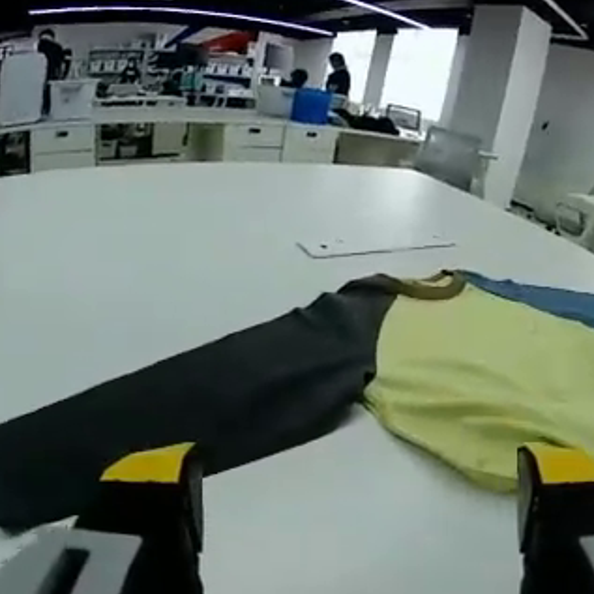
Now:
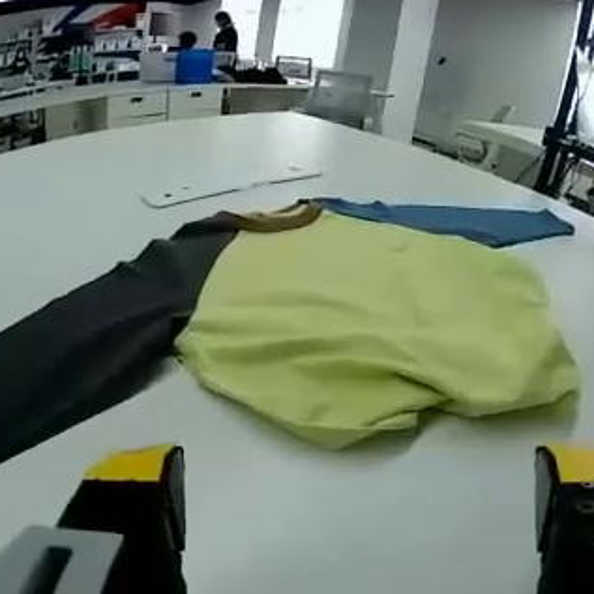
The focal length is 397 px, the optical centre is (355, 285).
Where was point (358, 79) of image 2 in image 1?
[469, 140]
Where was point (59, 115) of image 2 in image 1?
[168, 130]
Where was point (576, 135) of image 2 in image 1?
out of view
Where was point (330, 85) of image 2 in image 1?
[440, 141]
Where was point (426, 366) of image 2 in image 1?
[565, 434]
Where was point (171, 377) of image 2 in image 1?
[360, 421]
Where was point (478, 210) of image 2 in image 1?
[590, 295]
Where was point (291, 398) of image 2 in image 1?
[464, 449]
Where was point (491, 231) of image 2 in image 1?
out of view
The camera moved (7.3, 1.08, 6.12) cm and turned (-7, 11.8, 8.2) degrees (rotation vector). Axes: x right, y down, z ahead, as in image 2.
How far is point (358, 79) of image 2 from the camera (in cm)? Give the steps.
In image 1: (469, 140)
Lens distortion: too large to triangulate
Depth ≈ 282.1 cm
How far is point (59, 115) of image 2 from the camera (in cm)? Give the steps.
In image 1: (168, 130)
Lens distortion: too large to triangulate
Depth ≈ 322.2 cm
